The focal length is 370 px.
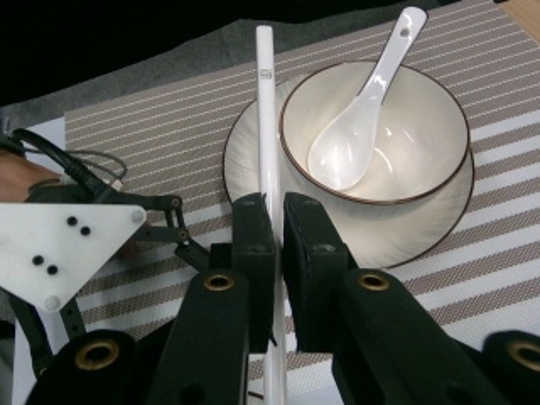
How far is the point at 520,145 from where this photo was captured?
305 mm

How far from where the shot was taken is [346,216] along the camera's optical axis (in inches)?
9.21

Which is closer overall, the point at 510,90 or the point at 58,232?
the point at 58,232

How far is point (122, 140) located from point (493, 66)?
1.146ft

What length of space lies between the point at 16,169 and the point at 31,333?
10.6 cm

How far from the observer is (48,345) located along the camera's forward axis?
19.5cm

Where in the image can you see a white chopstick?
(265, 108)

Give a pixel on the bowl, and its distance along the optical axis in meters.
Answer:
(427, 115), 0.256 meters

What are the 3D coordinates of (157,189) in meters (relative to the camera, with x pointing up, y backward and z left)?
(0.011, -0.313, 0.098)

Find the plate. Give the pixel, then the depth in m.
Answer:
(402, 232), 0.266 m

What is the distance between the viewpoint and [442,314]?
0.250 metres

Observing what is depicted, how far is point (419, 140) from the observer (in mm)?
265

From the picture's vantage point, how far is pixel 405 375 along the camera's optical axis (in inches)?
1.98

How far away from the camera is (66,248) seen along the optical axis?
156 millimetres

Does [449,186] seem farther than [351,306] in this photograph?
Yes

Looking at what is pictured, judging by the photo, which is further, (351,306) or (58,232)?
(58,232)

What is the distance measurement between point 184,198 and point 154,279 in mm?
72

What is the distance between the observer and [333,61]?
366mm

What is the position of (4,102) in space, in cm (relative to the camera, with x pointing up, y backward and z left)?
(34.4, -118.2, 90.8)
